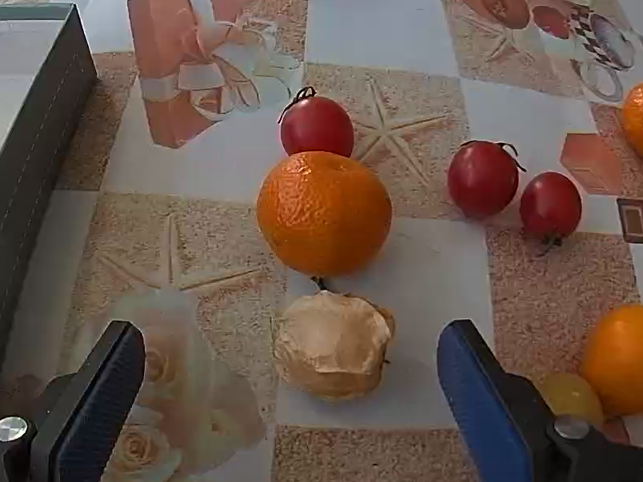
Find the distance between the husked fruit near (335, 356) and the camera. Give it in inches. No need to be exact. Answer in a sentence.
The distance from the camera to the husked fruit near (335, 356) is 4 inches.
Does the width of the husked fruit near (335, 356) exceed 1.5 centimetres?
yes
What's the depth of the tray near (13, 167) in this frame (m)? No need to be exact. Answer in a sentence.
The tray near (13, 167) appears at a camera distance of 0.12 metres.
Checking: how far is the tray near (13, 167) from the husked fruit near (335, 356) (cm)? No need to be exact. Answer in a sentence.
The direct distance between the tray near (13, 167) and the husked fruit near (335, 356) works out to 10 centimetres.
